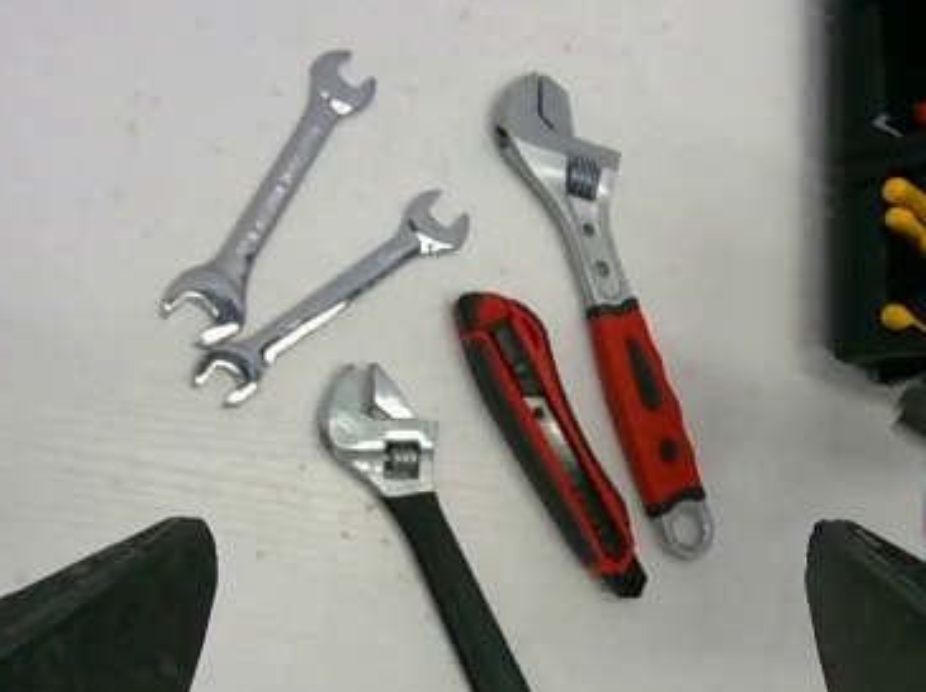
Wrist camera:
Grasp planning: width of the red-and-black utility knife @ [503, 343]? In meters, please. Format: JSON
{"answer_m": 0.03}
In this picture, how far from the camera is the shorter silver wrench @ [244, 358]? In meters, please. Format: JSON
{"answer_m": 0.40}
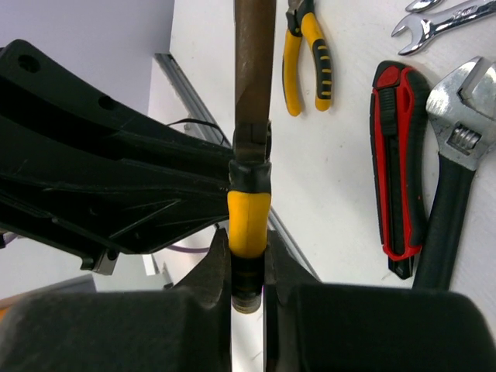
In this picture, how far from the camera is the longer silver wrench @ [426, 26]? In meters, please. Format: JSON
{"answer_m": 0.19}
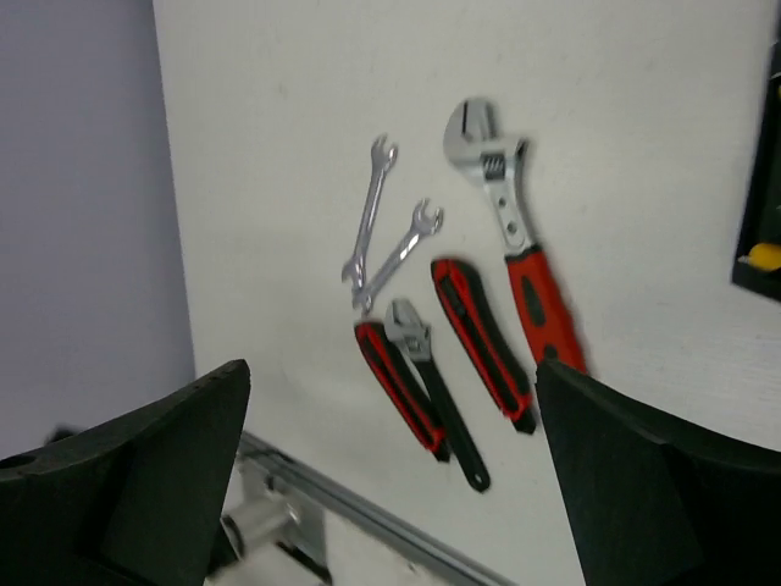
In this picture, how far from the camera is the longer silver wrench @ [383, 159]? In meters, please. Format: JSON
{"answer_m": 0.44}
